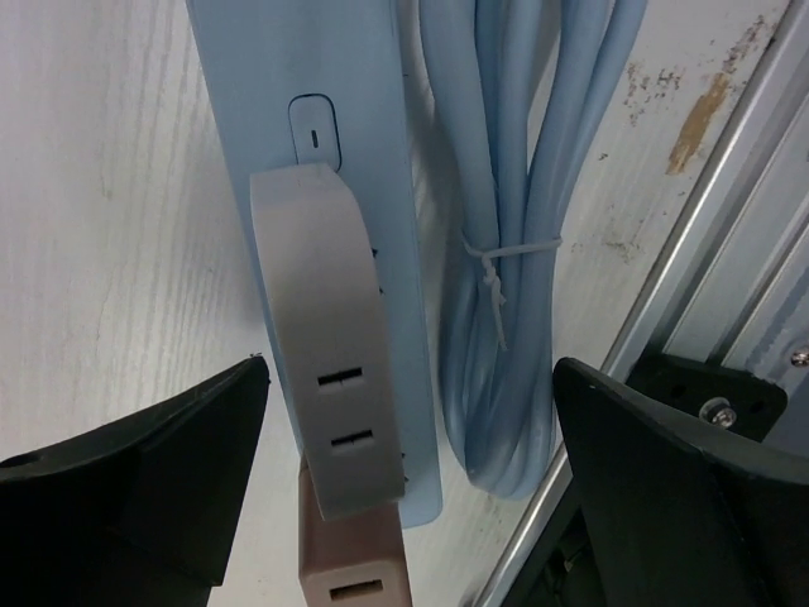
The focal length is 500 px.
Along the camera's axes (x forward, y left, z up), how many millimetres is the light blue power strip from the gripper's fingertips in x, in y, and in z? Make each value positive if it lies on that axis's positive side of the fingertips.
(-46, 22, 68)

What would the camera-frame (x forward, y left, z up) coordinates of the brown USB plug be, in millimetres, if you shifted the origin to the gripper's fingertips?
(-38, 13, -40)

